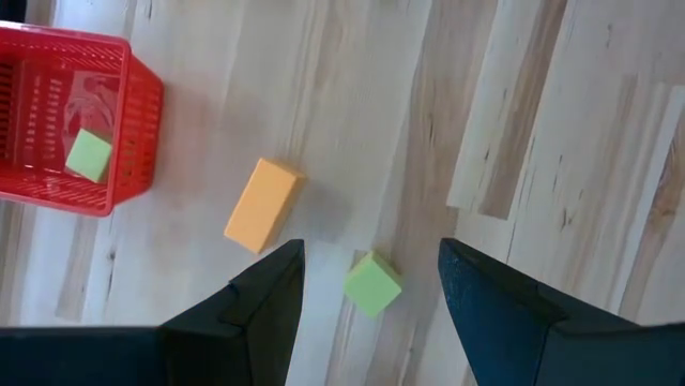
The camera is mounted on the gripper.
Operator: Which is nearer the right edge of the frame, the green cube at (88,156) or the orange bar?
Robot: the orange bar
Operator: If this photo were flipped vertically, top to bottom, would the orange bar be on the right or left side of the green cube at (88,156)?
Robot: right
